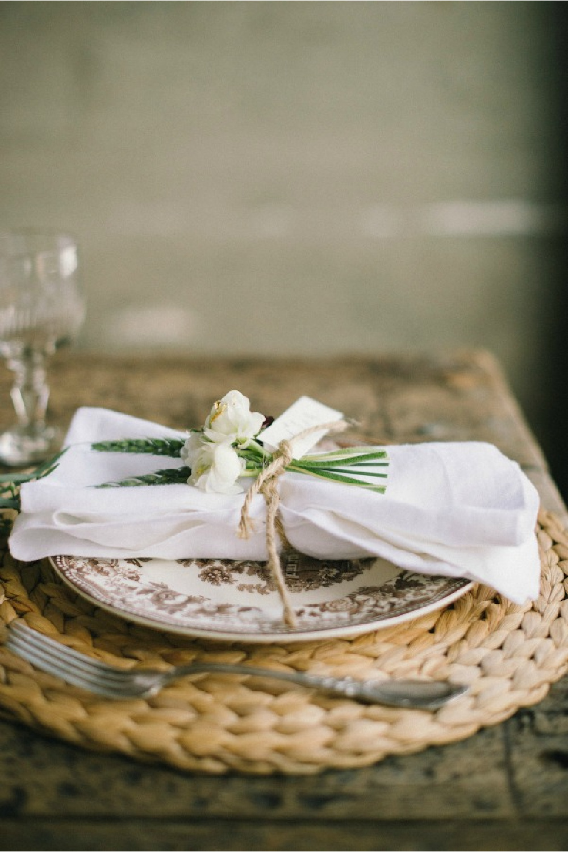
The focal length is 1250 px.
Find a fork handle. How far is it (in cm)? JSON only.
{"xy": [347, 686], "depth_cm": 54.4}
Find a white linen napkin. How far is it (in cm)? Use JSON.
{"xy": [316, 514], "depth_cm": 61.6}
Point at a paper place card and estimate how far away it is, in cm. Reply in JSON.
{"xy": [299, 424], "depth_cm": 68.1}
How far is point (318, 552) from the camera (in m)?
0.63
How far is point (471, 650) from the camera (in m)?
0.58
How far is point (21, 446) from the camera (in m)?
0.88
